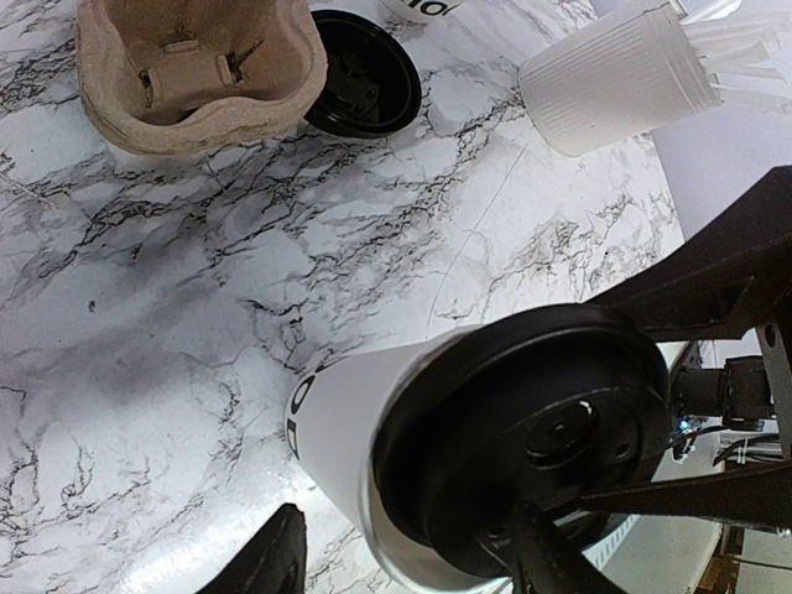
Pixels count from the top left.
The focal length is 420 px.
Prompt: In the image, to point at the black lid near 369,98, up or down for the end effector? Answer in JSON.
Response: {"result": "up"}

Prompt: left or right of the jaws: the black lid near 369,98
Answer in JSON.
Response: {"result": "left"}

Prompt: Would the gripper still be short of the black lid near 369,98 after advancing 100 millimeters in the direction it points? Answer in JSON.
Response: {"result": true}

